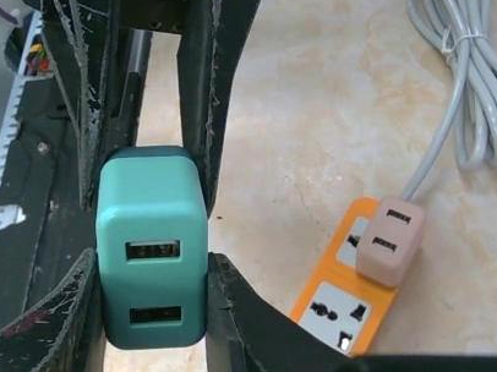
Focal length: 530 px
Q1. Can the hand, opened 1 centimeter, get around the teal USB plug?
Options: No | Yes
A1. No

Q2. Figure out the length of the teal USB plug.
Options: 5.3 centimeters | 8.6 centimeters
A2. 5.3 centimeters

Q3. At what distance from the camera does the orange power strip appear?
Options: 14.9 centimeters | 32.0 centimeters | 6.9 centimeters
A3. 32.0 centimeters

